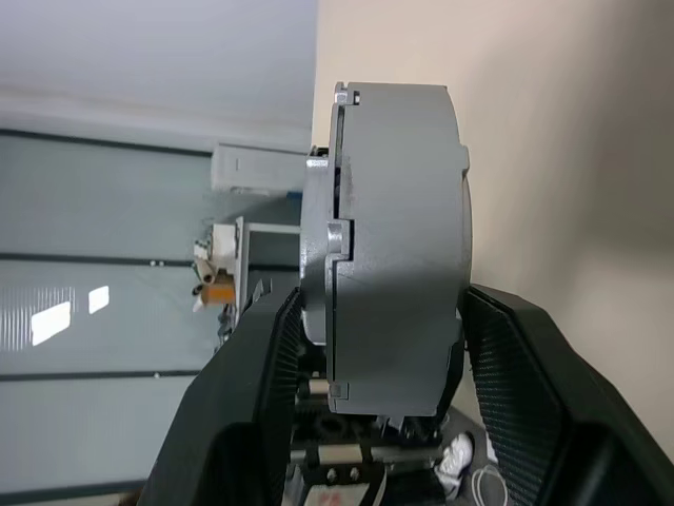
### What's the range from the camera to the spot at (319, 181)? Report lengths in millimetres. Roughly is fine. Digits only.
99

### How far away does the spot at (425, 265) sit from the point where this was shot? Report lengths in millimetres. Roughly is fine. Digits only.
86

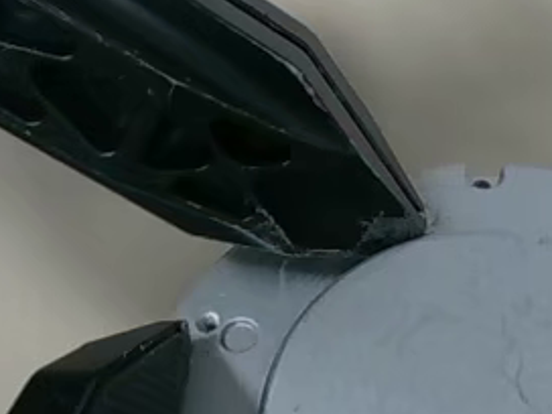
### What's the range from the camera to the spot at (473, 404)? Report lengths in millimetres. Roughly is fine. Digits only.
87

### How far away does the spot at (352, 236) sit from the point where this was shot? Report lengths in millimetres. Roughly is fine. Digits only.
102

